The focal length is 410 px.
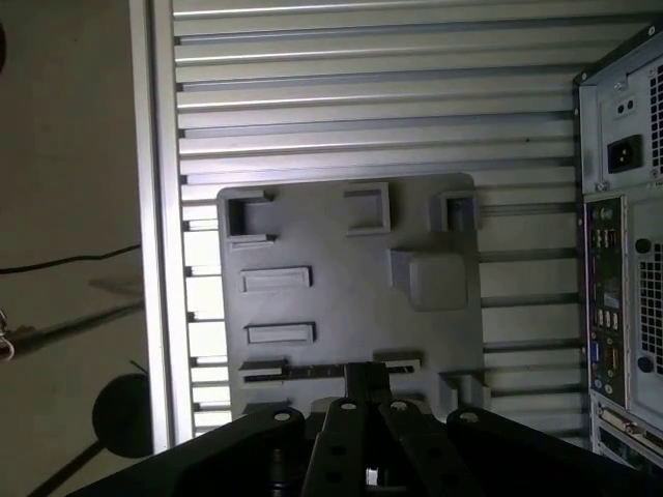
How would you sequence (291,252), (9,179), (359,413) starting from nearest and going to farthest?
(359,413)
(291,252)
(9,179)

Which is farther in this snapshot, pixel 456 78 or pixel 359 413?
pixel 456 78

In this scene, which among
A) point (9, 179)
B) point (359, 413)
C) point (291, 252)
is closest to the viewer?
point (359, 413)

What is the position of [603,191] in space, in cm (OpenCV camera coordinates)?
(21.7, -5.0, 32.4)

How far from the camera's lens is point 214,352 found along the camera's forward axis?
354 mm

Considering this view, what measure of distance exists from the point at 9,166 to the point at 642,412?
1.463 metres

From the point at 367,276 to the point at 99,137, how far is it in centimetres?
110.1

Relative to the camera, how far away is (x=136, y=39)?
348 mm

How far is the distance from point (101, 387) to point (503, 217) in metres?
1.215

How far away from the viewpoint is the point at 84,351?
45.41 inches

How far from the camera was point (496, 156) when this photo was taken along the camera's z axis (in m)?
0.348

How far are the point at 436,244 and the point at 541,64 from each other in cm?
17.9

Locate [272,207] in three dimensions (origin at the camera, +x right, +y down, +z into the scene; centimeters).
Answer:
(-5.0, -3.8, 34.4)

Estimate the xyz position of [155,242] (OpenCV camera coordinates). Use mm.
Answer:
(-152, -9, 351)

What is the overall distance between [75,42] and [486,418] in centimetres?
142.7

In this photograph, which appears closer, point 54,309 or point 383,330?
point 383,330

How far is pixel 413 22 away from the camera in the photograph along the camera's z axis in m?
0.345

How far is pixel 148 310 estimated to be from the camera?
1.157ft

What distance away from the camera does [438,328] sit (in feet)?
1.133

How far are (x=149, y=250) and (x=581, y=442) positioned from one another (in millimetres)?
410

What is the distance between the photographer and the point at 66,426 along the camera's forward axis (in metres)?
1.159

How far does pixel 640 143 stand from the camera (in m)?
0.292
